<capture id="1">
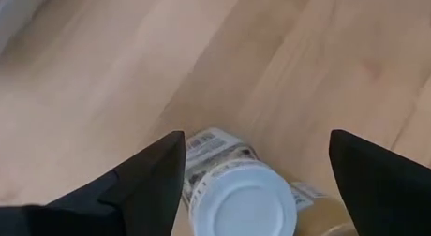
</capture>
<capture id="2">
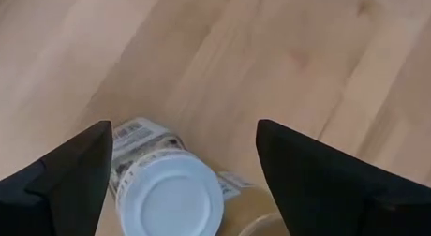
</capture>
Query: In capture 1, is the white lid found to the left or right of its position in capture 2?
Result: right
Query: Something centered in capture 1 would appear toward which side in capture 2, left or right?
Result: left
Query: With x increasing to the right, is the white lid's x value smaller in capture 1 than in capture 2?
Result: no
